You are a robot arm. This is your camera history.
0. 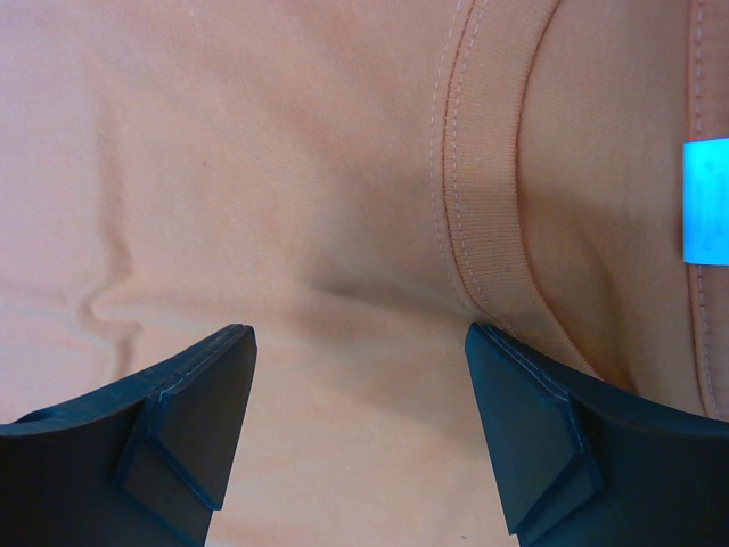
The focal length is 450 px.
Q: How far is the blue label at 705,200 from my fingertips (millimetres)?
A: about 102 mm
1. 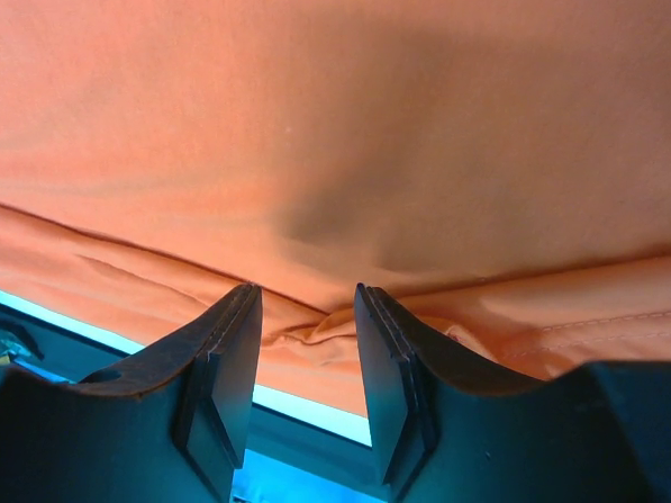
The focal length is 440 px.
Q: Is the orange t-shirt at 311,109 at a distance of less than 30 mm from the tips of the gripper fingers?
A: no
